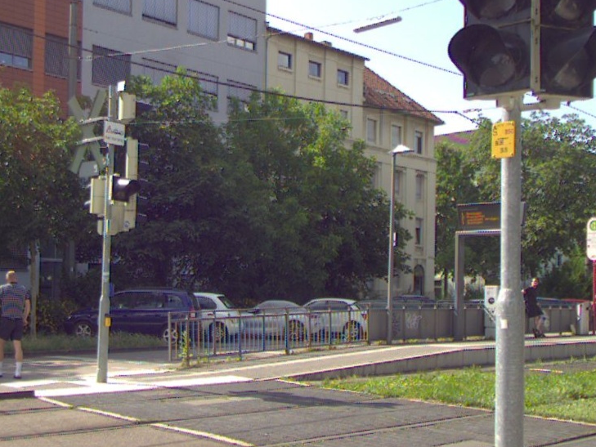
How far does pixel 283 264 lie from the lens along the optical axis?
34.0m

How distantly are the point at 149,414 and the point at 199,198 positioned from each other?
68.6 ft

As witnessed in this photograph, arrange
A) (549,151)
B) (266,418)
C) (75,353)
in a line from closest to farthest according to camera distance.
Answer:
(266,418) < (75,353) < (549,151)

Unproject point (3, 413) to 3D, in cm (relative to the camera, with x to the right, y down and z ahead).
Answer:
(-324, 200, 843)

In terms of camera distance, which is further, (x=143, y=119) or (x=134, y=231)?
(x=143, y=119)

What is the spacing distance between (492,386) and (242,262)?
29118 millimetres

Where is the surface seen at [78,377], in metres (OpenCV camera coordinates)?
(-3.33, 2.24, 11.82)

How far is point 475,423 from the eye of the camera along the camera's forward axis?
8.99 m

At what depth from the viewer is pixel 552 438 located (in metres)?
8.35

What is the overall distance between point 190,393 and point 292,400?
4.59 ft

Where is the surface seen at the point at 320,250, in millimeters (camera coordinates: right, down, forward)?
(832, 1105, 34455)

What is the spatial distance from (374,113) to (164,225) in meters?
38.6

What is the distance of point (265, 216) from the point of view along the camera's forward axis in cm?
3054

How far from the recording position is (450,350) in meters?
17.4

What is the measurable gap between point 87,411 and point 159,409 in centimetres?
83

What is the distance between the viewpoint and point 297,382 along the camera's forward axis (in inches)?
482

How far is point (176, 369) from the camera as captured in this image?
43.2ft

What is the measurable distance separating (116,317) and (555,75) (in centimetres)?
2013

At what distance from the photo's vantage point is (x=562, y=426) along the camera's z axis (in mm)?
9078

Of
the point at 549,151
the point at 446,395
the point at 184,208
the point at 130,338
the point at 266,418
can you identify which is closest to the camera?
the point at 266,418

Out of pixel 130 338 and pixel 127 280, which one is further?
pixel 127 280

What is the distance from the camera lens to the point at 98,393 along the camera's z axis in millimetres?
10265

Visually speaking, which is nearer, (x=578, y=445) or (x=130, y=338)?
(x=578, y=445)
